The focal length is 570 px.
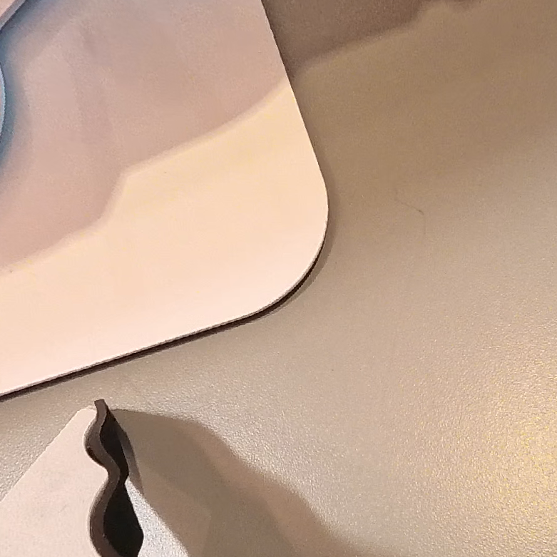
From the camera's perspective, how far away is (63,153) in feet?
0.603

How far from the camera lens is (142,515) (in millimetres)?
139

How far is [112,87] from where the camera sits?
0.190m

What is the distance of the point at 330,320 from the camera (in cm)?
15.0

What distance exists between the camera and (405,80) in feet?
0.577
